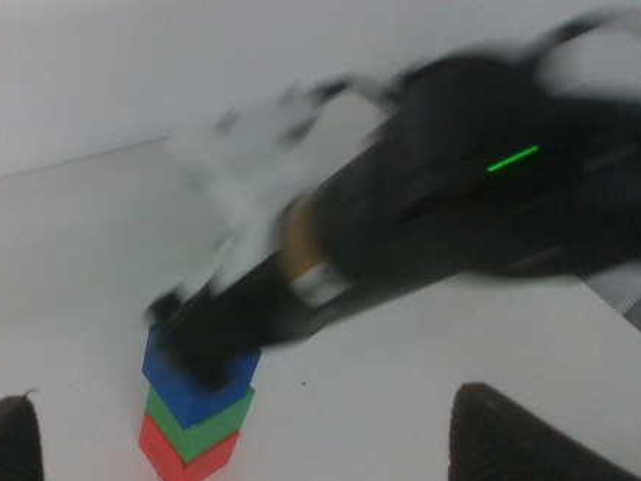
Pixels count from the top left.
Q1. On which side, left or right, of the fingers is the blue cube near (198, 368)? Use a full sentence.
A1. To center on the blue cube near (198, 368), the arm must translate left.

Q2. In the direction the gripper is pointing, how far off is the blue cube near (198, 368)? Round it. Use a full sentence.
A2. For the fingertips to be even with the blue cube near (198, 368), the arm must advance 9 inches.

